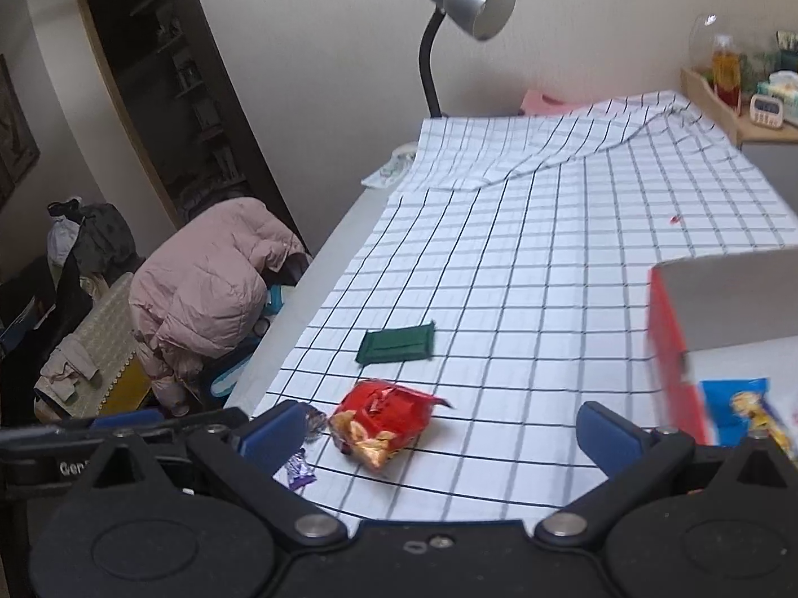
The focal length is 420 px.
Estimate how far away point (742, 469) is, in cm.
6.5
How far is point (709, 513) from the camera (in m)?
0.052
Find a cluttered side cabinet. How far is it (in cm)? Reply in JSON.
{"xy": [788, 175], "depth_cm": 62.8}
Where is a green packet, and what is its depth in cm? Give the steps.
Position in the image: (397, 344)
Opposite edges: (358, 348), (434, 339)
Size in the image = sqrt((434 - 358)**2 + (348 - 339)**2) = 77 px
Physical size ~ 9.0 cm
Depth = focal length * physical size / size in the image = 420 * 9.0 / 77 = 49.1 cm
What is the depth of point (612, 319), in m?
0.426
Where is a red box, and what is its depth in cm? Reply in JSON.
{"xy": [670, 363], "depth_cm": 27.2}
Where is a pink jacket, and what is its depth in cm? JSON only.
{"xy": [208, 273], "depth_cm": 96.5}
